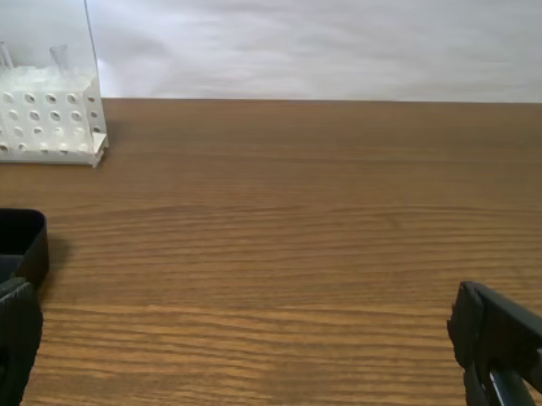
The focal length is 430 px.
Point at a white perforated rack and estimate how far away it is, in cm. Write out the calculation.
Pixel: (25, 117)
Endpoints: (6, 160), (8, 70)
Apparent size = sqrt((8 - 6)^2 + (160 - 70)^2) = 90 px
Actual size ≈ 9.7 cm
Depth = focal length * actual size / apparent size = 430 * 9.7 / 90 = 46.3 cm
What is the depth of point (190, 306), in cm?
30.7
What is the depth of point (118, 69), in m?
0.603
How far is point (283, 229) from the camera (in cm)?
38.2
